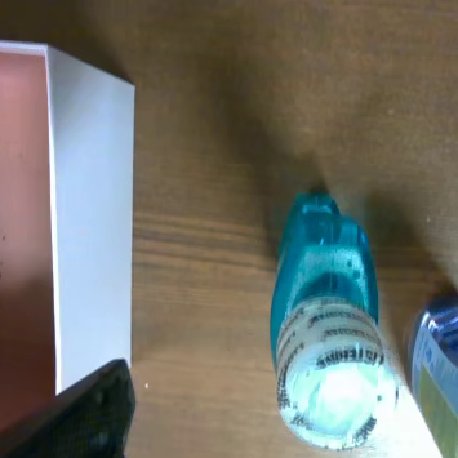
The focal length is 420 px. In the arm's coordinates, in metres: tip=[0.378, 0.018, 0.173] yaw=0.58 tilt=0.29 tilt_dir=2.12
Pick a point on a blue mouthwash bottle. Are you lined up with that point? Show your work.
Blue mouthwash bottle: pixel (337, 381)
Spot straight below the gripper: (290, 361)
Error right in the picture ~ 0.012 m
Error up in the picture ~ -0.003 m
Picture right, in the arm's axes = (cos(yaw), sin(yaw)) = (cos(0.58), sin(0.58)) = (0.836, 0.548)
Picture up, in the arm's axes = (-sin(yaw), cos(yaw)) = (-0.548, 0.836)
Move = error right * picture right + error up * picture up = 0.012 * (0.836, 0.548) + (-0.003) * (-0.548, 0.836) = (0.012, 0.004) m
Goal = tip + move = (0.378, 0.018) + (0.012, 0.004) = (0.390, 0.022) m
Distance to move = sqrt(0.012**2 + 0.004**2) = 0.013 m
Lined up (within 0.02 m)? 0.013 < 0.02, so yes
